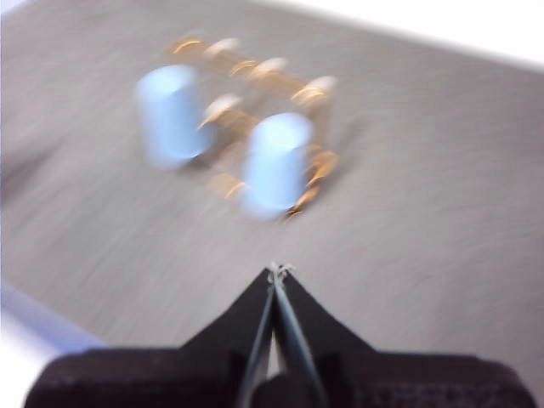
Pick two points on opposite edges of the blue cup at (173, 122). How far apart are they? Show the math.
True size: about 13.3 cm
Opposite edges: (157, 69), (186, 162)
Size in pixels = sqrt((186 - 157)^2 + (162 - 69)^2) = 97 px
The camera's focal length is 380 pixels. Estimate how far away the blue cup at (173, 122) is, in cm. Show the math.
Distance = focal length * true size / size in pixels = 380 * 13.3 / 97 = 52.1 cm
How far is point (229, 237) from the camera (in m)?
0.53
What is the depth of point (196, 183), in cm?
58.4
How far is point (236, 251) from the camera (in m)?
0.52
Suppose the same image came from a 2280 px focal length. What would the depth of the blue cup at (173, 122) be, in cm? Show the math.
Distance = focal length * true size / size in pixels = 2280 * 13.3 / 97 = 312.6 cm
